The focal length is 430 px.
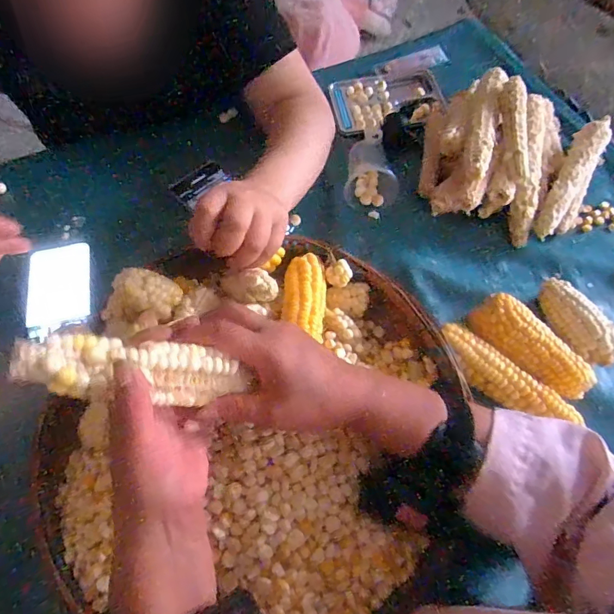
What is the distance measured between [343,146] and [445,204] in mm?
158

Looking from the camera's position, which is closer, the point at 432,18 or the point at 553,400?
the point at 553,400

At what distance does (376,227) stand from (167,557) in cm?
42.0

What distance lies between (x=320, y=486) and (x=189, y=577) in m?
0.110

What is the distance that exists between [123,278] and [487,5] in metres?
1.267

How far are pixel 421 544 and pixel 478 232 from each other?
1.155 ft

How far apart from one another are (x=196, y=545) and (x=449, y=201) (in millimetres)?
455

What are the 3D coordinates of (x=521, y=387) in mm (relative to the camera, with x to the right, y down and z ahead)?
(199, 76, 411)

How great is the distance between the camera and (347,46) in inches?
41.34

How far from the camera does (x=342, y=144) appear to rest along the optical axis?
59.3 cm

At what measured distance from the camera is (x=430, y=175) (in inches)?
22.11

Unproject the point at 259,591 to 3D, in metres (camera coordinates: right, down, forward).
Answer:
(-0.035, 0.209, 0.311)

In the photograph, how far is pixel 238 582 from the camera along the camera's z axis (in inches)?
12.44

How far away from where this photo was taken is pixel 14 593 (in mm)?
385

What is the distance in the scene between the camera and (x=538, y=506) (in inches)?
11.37

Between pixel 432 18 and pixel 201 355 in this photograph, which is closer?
pixel 201 355

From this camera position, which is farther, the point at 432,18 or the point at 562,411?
the point at 432,18

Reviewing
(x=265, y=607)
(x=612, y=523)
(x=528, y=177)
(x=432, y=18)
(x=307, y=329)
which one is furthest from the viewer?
(x=432, y=18)

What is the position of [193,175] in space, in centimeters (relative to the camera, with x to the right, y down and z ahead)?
(-15.1, -17.3, 57.1)

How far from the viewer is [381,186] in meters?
0.566

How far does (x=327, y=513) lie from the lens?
32.3 centimetres

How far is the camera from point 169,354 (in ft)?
0.897

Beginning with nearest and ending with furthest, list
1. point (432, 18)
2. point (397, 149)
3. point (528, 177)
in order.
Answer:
1. point (528, 177)
2. point (397, 149)
3. point (432, 18)
